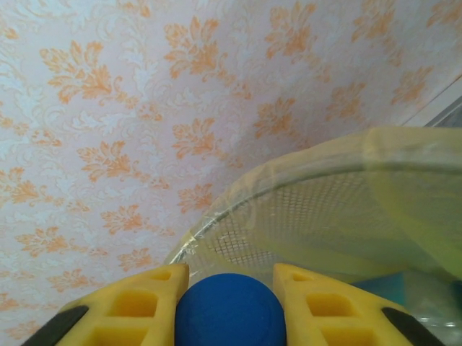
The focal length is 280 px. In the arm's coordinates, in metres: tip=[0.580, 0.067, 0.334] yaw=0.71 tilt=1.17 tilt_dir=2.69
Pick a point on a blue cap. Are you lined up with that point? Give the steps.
Blue cap: pixel (228, 309)
Spot straight below the gripper: (235, 276)
Offset right in the image ≈ 0.010 m (measured parallel to the ground, though from here the point appears left of the landing spot)
Offset up in the image ≈ -0.011 m
Image right, in the arm's axes = (cos(yaw), sin(yaw)) = (cos(0.71), sin(0.71)) = (0.758, 0.652)
Image up, in the arm's axes = (-sin(yaw), cos(yaw)) = (-0.652, 0.758)
Move = offset right * image right + offset up * image up = 0.010 * (0.758, 0.652) + (-0.011) * (-0.652, 0.758) = (0.015, -0.002) m
New position = tip + move = (0.580, 0.067) + (0.015, -0.002) = (0.595, 0.065) m
Distance to move = sqrt(0.015^2 + (-0.002)^2) = 0.015 m
Lined up (within 0.02 m)? 0.015 < 0.02, so yes
